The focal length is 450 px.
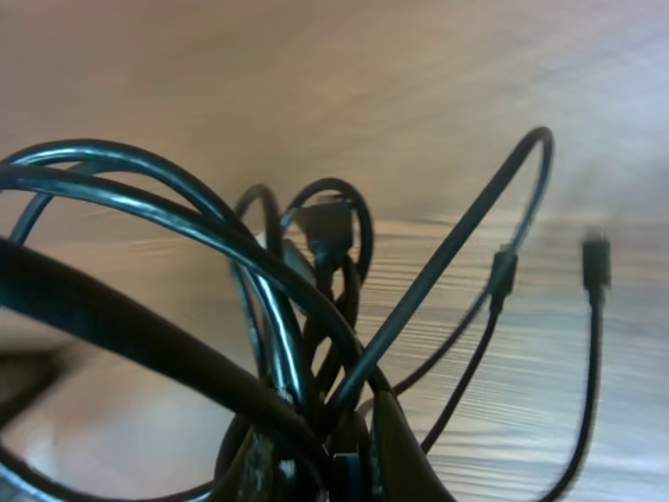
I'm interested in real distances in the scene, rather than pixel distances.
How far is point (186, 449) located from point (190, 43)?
0.477 metres

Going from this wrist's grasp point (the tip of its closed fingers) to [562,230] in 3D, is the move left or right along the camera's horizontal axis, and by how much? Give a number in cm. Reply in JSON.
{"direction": "right", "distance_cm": 15.1}

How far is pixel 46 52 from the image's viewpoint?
2.088ft

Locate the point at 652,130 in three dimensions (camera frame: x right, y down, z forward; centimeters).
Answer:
(19.2, -7.3, 26.4)

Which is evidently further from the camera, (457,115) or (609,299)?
(457,115)

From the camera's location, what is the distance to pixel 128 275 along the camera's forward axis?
591mm

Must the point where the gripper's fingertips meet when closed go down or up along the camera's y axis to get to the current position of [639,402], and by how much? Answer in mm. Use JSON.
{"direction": "down", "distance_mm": 64}

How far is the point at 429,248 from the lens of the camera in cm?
35.4

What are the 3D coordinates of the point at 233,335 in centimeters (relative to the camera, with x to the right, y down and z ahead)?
(-10.9, 9.1, 49.4)

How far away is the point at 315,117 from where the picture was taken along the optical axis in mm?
398

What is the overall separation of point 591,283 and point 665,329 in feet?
0.162

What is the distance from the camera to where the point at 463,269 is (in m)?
0.342

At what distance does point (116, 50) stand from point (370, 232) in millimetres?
403

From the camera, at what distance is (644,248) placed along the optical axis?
274 millimetres

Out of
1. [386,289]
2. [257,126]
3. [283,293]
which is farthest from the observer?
[257,126]

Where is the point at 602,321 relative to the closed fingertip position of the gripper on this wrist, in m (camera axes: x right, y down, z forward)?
(0.175, 0.012, 0.197)

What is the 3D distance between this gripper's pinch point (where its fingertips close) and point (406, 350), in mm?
293

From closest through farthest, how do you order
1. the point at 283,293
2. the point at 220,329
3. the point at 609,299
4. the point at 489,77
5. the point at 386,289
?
the point at 283,293 → the point at 609,299 → the point at 489,77 → the point at 386,289 → the point at 220,329

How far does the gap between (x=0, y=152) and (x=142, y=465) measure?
1.819 feet

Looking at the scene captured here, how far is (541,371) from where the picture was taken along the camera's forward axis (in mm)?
319

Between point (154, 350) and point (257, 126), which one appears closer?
point (154, 350)

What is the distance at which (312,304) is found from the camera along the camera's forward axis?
0.296 feet

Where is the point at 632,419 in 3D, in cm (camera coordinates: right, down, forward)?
(19.6, 11.1, 29.0)

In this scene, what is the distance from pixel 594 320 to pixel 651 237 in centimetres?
6.3

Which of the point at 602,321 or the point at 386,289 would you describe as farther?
the point at 386,289

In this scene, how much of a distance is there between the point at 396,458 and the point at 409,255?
305 millimetres

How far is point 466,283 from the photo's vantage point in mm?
341
